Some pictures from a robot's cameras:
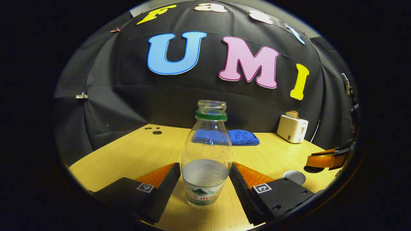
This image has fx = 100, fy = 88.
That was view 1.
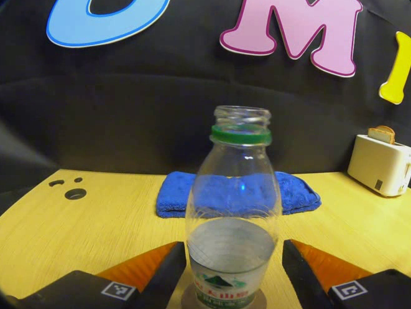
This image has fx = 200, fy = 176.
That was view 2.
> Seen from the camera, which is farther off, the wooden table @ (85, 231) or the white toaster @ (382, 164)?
The more distant is the white toaster.
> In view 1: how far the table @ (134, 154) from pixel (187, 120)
It comes to 363 millimetres.
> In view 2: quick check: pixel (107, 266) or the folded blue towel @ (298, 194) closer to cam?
I'd say pixel (107, 266).
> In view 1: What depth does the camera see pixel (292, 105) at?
It's roughly 563 millimetres from the lens.
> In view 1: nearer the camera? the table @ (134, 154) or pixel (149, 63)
The table @ (134, 154), it seems.
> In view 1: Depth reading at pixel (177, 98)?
Close to 528 millimetres.
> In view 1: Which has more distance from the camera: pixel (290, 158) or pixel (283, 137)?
Pixel (283, 137) is further.
